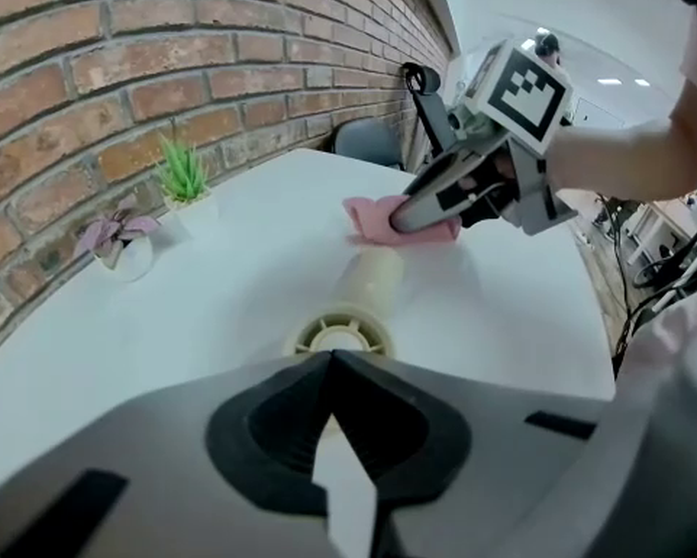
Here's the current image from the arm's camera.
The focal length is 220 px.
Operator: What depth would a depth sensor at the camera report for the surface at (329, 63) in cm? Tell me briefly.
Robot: Close to 37.5 cm.
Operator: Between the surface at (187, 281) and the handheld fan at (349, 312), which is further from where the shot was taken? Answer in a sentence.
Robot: The surface at (187, 281) lies farther out.
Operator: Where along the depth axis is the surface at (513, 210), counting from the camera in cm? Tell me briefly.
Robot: Approximately 17.1 cm.
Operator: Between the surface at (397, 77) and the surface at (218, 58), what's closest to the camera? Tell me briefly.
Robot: Should be the surface at (218, 58).
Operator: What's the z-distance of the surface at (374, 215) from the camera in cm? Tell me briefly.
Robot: 20.8 cm from the camera.
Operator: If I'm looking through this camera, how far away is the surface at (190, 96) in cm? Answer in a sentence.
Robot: The surface at (190, 96) sits about 19.0 cm away.
